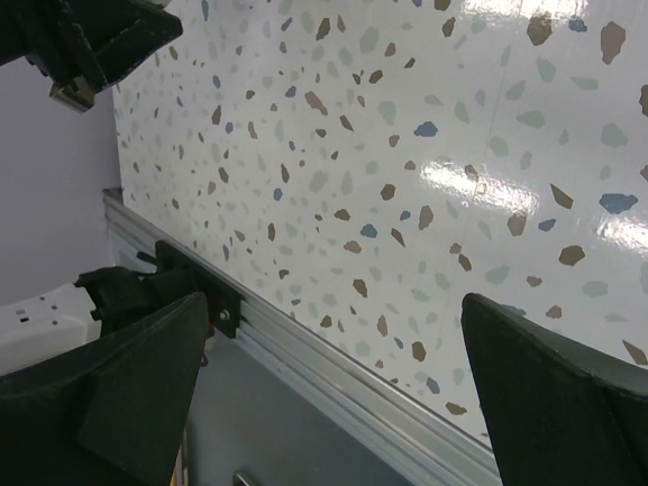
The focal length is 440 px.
* **pixel [57, 377] range from camera (inches):** 3.1
* **depth to pixel [265, 196] (inches):** 18.8
* **depth at pixel [571, 461] (inches):** 3.1
* **depth to pixel [393, 134] (inches):** 13.6
